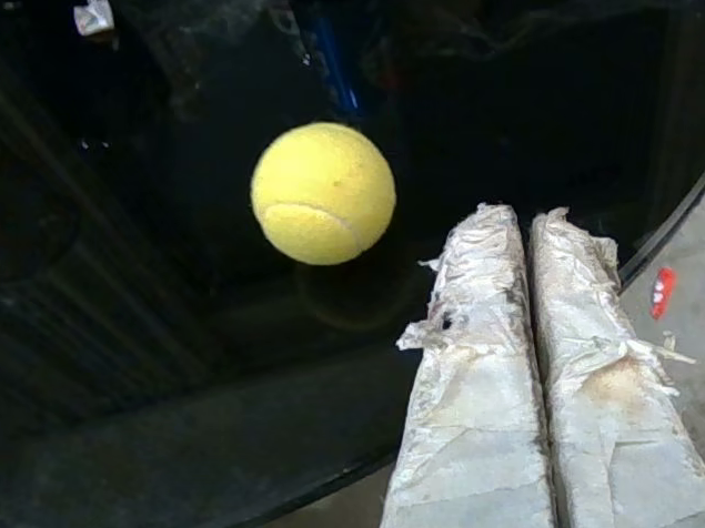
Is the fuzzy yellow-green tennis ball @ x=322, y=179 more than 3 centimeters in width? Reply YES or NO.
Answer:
YES.
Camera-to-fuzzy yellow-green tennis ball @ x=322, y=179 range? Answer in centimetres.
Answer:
About 30.2 centimeters.
